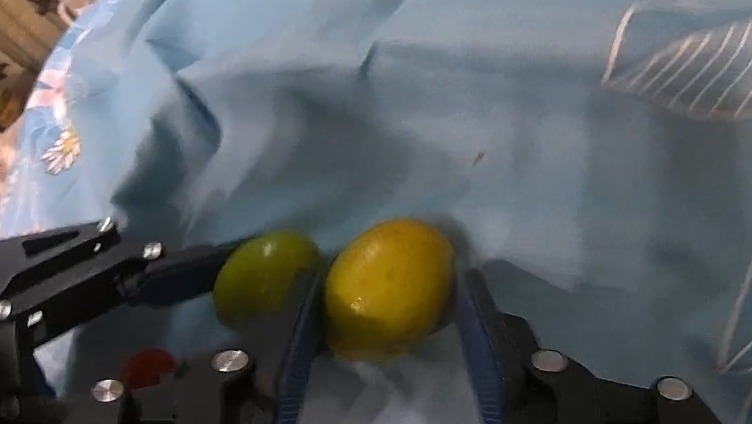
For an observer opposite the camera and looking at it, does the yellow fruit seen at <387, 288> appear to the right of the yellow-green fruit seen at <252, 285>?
No.
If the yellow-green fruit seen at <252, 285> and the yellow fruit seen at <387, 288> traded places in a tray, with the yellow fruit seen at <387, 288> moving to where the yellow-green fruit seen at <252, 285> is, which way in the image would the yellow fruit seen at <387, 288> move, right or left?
Left.
